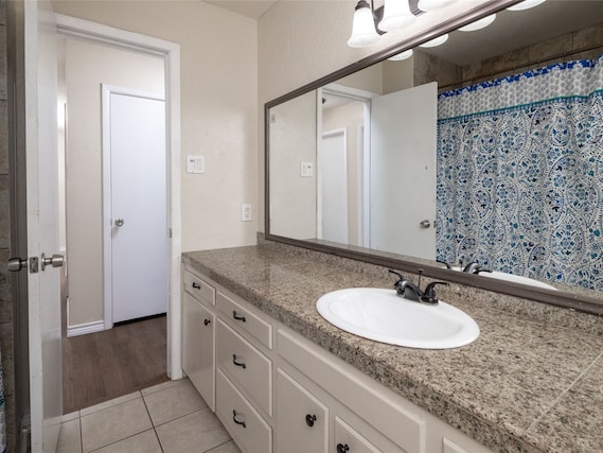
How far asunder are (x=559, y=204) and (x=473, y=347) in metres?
0.50

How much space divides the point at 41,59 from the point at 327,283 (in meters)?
1.32

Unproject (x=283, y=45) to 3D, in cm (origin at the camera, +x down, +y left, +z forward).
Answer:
(-112, 11, 208)

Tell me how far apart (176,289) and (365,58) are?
5.48 feet

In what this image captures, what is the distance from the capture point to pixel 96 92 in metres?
2.79

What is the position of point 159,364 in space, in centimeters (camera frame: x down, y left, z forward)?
(95, 98, 230)

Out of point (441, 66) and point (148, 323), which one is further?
point (148, 323)

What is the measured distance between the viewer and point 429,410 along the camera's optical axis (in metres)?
0.64

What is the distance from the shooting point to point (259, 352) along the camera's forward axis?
1223 millimetres

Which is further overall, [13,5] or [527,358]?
[13,5]

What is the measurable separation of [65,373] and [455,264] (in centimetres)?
244

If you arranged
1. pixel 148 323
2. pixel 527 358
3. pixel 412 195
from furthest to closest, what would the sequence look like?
pixel 148 323 > pixel 412 195 > pixel 527 358

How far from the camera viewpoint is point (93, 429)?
1.66m

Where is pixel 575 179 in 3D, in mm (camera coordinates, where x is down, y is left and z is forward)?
(-125, -736, 918)

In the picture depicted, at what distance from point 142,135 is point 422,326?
9.55 feet

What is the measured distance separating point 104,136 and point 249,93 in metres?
1.40

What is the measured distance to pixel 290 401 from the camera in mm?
1050

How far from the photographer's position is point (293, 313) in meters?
1.02

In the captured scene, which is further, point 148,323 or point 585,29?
point 148,323

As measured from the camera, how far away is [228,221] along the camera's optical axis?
2273 mm

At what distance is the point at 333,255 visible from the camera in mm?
1724

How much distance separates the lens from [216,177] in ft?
7.24

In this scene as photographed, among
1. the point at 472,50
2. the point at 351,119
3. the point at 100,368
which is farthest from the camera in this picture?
the point at 100,368
